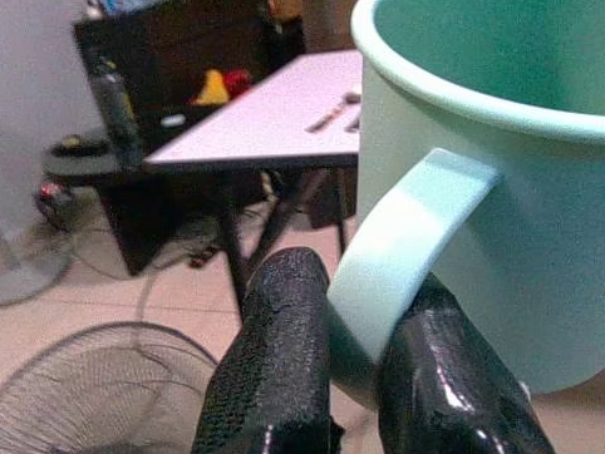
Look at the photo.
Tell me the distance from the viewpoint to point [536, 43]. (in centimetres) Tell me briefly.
The distance from the camera to point [536, 43] is 14.0cm.
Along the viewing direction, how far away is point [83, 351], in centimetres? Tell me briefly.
The photo places point [83, 351] at a depth of 66.5cm.
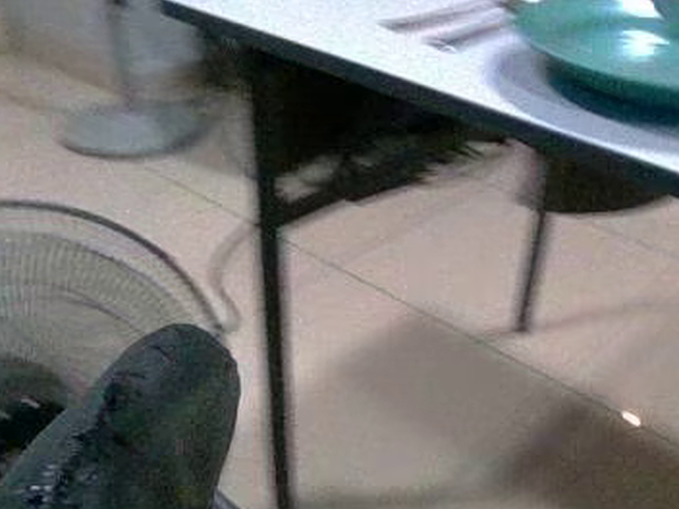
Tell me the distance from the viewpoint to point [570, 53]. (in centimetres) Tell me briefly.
The distance from the camera to point [570, 53] is 52.8cm.
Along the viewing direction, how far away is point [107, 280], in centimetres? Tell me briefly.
The photo places point [107, 280] at a depth of 81.7cm.
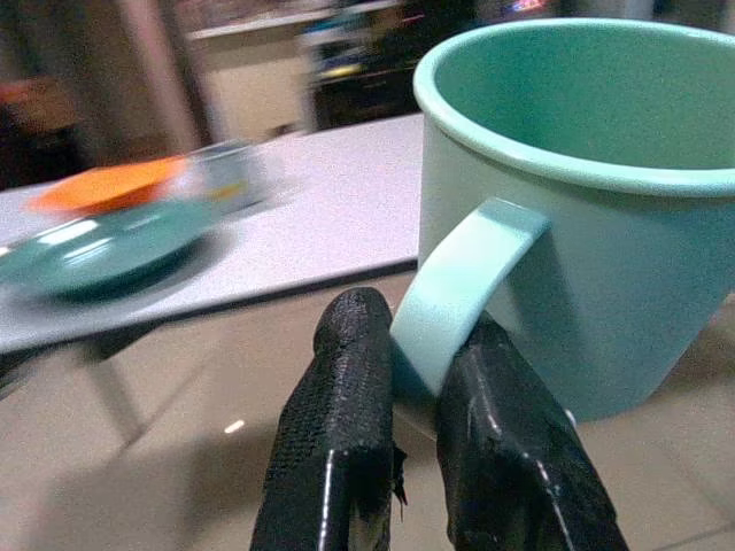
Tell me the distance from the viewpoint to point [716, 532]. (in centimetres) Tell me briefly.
The distance from the camera to point [716, 532] is 83.0cm.
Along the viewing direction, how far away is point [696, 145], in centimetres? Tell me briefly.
The photo places point [696, 145] at a depth of 12.2cm.
